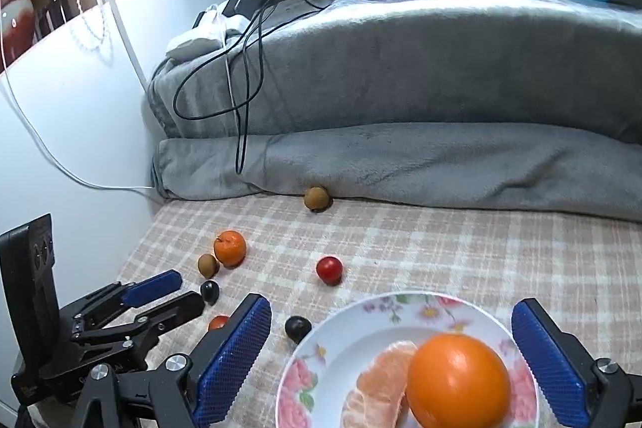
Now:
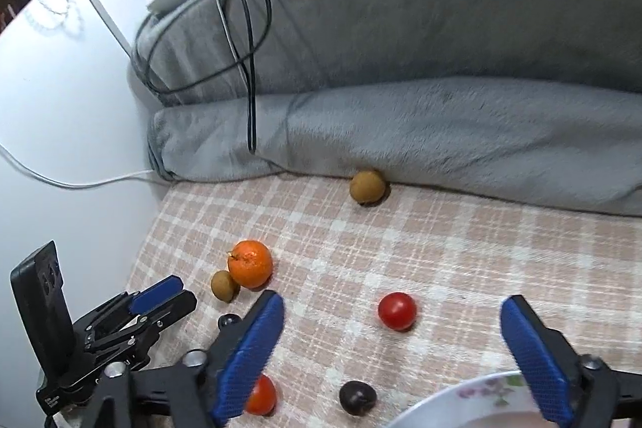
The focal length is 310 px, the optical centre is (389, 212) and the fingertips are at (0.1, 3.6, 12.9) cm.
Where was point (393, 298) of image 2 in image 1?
[326, 259]
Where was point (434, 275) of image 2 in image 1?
[357, 250]
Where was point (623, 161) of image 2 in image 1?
[491, 168]
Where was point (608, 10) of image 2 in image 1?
[471, 68]
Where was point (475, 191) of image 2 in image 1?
[389, 199]
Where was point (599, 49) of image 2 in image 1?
[468, 95]
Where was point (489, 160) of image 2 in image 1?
[395, 175]
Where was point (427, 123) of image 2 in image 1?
[356, 152]
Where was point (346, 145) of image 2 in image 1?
[303, 168]
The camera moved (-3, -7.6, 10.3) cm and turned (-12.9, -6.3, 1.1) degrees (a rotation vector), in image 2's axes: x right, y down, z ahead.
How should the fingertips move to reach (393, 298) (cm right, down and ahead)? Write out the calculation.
Same point in image 1: (326, 259)
Lens distortion: small
Without the rotation = (326, 259) rotated by (12.9, 6.3, -1.1) degrees = (362, 189)
Disparity in y = 189 - 298 = -109 px
Pixels from centre = 189 - 212 = -23 px
Depth = (focal length * move down - pixels from centre * move ahead) / disparity = (310 * (-7.6) - (-23) * 10.3) / (-109) = (-2356 - (-236.9)) / (-109) = -2119.1 / (-109) = 19.4 cm
Right of the camera = (x - centre x) * depth / focal length = (393 - 389) * 19.4 / 310 = 0.3 cm
Down from the camera = (y - centre y) * depth / focal length = (298 - 212) * 19.4 / 310 = 5.4 cm
From the fingertips = (right, down, depth) - fingertips = (0.3, 5.4, 19.4) - (0.1, 3.6, 12.9) = (0.2, 1.8, 6.5) cm
Is that point where the fingertips would close? no
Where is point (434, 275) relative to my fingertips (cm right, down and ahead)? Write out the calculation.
Same point in image 1: (357, 250)
Lens distortion: small
Without the rotation = (357, 250) rotated by (12.9, 6.3, -1.1) degrees = (391, 180)
Disparity in y = 180 - 275 = -95 px
Pixels from centre = 180 - 212 = -32 px
Depth = (focal length * move down - pixels from centre * move ahead) / disparity = (310 * (-7.6) - (-32) * 10.3) / (-95) = (-2356 - (-329.6)) / (-95) = -2026.4 / (-95) = 21.3 cm
Right of the camera = (x - centre x) * depth / focal length = (434 - 389) * 21.3 / 310 = 3.1 cm
Down from the camera = (y - centre y) * depth / focal length = (275 - 212) * 21.3 / 310 = 4.3 cm
From the fingertips = (right, down, depth) - fingertips = (3.1, 4.3, 21.3) - (0.1, 3.6, 12.9) = (3.0, 0.7, 8.4) cm
Is that point where the fingertips would close? no
